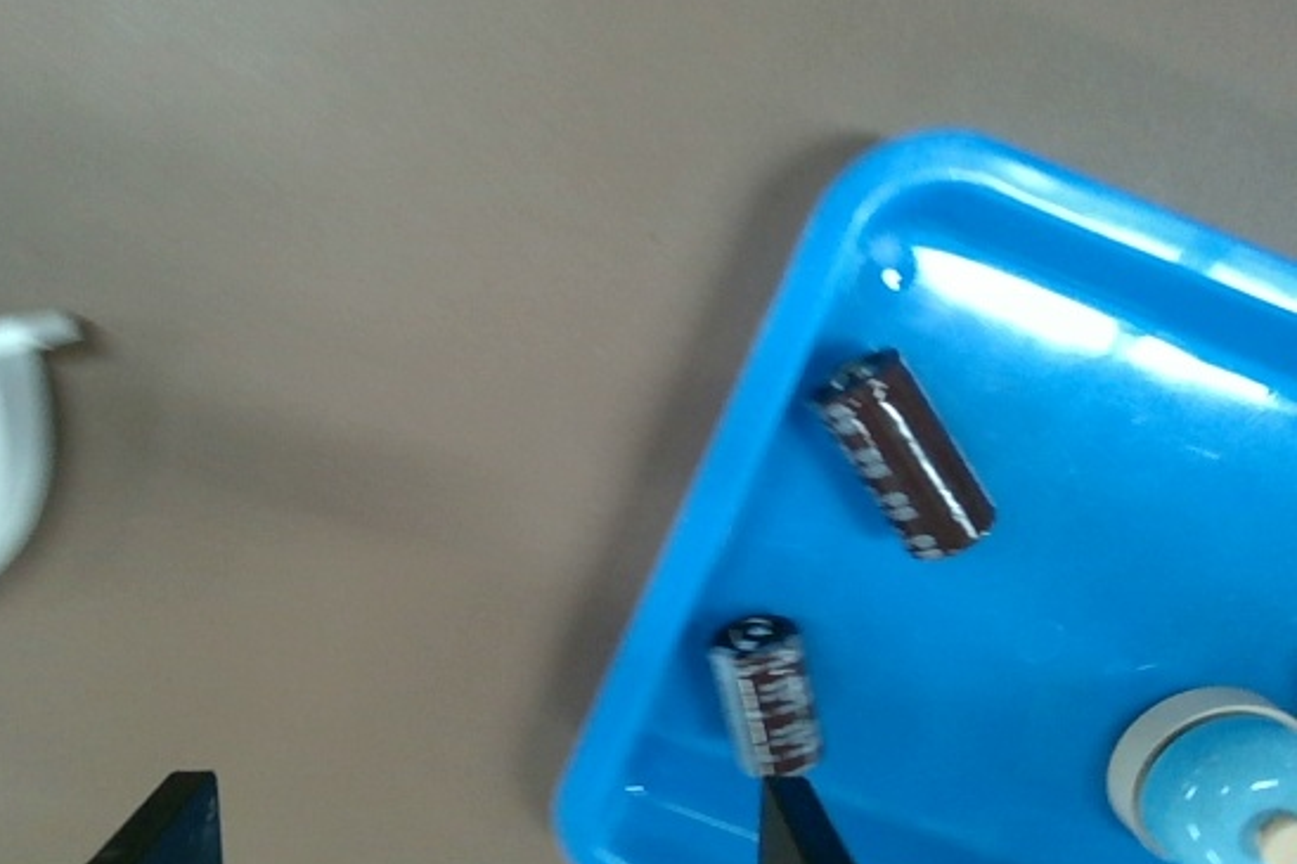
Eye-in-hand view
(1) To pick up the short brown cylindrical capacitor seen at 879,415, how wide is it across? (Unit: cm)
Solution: roughly 2.6 centimetres
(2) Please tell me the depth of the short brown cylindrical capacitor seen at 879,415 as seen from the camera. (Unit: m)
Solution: roughly 0.264 metres
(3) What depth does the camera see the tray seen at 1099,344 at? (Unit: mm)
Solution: roughly 283 millimetres
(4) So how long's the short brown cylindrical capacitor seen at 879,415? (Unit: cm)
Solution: roughly 6.5 centimetres
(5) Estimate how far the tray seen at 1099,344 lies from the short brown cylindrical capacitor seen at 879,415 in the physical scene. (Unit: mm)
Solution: roughly 82 millimetres
